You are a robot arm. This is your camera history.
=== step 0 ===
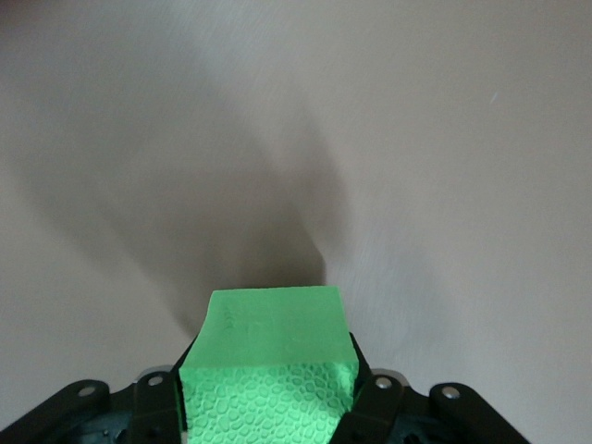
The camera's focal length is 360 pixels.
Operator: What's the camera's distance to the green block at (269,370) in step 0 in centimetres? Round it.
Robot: Approximately 11 cm
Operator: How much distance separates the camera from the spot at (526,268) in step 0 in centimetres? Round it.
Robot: Approximately 19 cm
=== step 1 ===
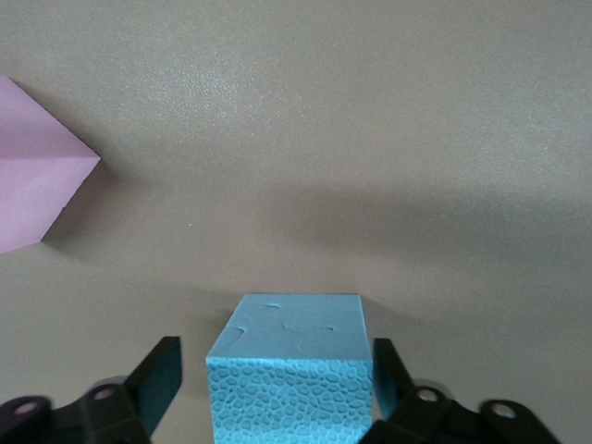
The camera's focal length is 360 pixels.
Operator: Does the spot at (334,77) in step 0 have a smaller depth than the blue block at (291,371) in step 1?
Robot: No
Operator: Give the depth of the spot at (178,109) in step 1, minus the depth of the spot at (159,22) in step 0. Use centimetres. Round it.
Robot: 2 cm
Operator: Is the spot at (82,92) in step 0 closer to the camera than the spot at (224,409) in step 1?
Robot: No
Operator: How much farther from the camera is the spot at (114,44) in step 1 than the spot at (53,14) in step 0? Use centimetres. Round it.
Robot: 2 cm
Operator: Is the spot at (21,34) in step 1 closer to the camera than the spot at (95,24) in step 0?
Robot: No
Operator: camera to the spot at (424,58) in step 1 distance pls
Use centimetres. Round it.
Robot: Approximately 16 cm
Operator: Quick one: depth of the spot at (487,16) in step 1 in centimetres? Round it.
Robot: Approximately 15 cm
